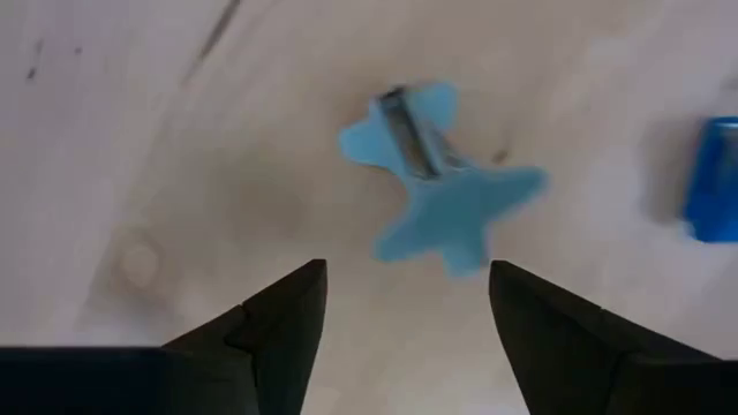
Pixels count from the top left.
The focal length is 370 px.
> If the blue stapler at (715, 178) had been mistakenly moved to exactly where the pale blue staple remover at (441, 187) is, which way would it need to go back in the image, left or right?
Right
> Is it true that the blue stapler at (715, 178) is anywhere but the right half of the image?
No
